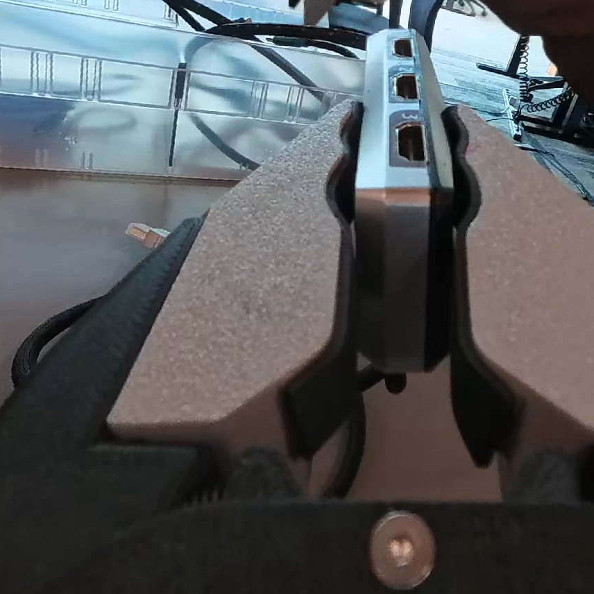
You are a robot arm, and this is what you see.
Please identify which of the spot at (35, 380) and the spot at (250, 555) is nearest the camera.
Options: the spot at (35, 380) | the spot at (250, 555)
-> the spot at (250, 555)
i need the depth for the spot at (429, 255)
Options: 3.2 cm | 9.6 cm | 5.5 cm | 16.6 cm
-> 9.6 cm
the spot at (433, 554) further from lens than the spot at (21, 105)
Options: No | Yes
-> No
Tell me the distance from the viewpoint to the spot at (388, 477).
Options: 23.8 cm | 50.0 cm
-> 23.8 cm
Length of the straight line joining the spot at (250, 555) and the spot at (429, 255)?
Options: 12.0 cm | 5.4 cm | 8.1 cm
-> 5.4 cm
